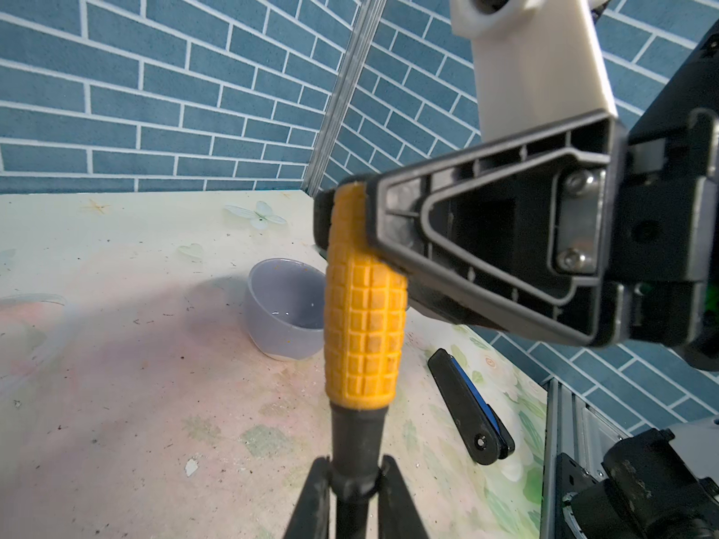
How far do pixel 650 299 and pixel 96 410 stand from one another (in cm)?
35.2

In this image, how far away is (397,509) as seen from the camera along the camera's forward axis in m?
0.063

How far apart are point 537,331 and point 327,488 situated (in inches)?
2.74

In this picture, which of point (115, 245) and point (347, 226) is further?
point (115, 245)

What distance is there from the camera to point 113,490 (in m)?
0.206

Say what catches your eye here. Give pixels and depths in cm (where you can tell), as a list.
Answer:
- pale lavender round cup (281, 317)
- screwdriver (363, 336): 6.8 cm

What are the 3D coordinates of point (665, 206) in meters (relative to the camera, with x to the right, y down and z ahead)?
(0.082, -0.016, 0.084)

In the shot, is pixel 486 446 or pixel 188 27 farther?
pixel 188 27

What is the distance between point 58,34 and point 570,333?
55.6cm

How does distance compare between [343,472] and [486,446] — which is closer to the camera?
[343,472]

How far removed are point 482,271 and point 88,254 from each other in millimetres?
446

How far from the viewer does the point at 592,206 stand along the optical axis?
86mm

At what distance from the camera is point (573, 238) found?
8.9cm

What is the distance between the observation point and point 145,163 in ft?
1.647

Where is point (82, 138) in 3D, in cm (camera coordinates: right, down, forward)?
(-38.4, -17.0, 42.2)

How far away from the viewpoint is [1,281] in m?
0.284

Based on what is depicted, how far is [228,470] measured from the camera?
0.246 metres

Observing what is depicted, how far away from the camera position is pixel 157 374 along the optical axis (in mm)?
282
